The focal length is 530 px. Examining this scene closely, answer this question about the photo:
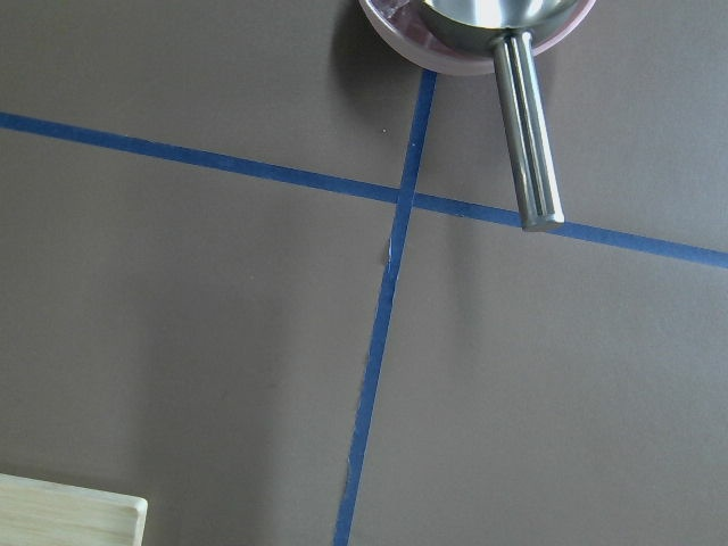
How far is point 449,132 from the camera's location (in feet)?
1.16

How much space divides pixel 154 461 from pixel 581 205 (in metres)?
0.33

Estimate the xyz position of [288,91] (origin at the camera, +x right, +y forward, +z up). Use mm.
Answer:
(-51, 349, 119)

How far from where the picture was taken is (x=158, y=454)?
1.126ft

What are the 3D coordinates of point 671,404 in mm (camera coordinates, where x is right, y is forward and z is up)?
(210, 359, -91)

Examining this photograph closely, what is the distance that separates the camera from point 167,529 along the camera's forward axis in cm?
34.3

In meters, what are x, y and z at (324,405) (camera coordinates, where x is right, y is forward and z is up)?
(-0.027, 0.348, -0.089)

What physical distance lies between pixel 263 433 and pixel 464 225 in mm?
192

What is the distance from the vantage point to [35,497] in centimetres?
33.1

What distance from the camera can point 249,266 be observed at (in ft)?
1.14

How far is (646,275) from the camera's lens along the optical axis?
359 millimetres

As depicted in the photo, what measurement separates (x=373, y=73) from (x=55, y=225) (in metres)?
0.23

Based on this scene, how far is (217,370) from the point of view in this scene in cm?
34.6

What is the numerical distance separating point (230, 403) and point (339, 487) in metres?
0.09

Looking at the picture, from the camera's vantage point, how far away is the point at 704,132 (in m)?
0.36

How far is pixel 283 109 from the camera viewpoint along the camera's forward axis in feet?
1.15

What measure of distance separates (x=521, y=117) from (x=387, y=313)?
15.6 cm

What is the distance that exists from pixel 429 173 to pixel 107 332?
0.24m
